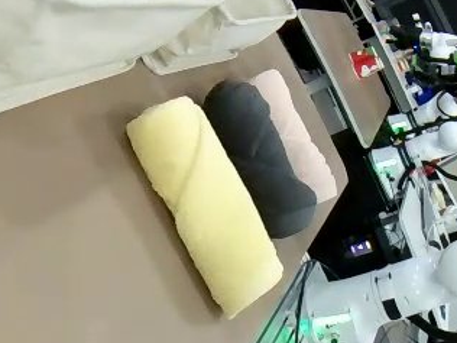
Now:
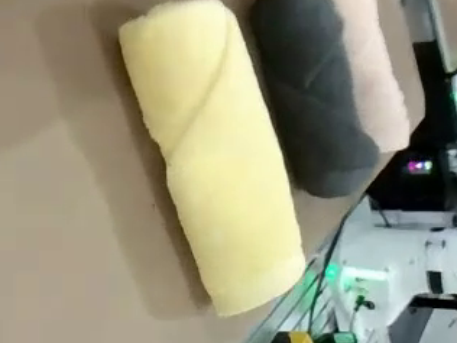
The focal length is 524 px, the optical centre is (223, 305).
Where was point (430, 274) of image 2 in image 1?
[385, 303]
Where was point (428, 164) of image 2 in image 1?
[368, 243]
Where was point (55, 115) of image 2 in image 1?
[99, 183]
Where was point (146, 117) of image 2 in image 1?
[154, 184]
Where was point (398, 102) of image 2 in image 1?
[322, 162]
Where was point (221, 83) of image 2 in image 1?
[201, 150]
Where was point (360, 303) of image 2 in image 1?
out of view
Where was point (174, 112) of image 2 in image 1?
[174, 173]
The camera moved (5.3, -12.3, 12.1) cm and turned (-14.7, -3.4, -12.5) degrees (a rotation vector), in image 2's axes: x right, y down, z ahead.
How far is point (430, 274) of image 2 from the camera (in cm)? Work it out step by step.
Match in image 1: (385, 303)
Lens distortion: too large to triangulate
Estimated depth ≈ 82.6 cm
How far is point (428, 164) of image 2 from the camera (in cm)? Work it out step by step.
Match in image 1: (368, 243)
Lens distortion: too large to triangulate
Estimated depth ≈ 253.5 cm
